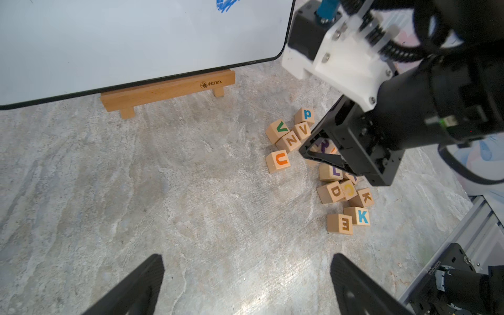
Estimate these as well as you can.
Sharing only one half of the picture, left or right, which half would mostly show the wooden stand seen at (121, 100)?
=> left
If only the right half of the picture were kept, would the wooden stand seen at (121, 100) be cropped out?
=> yes
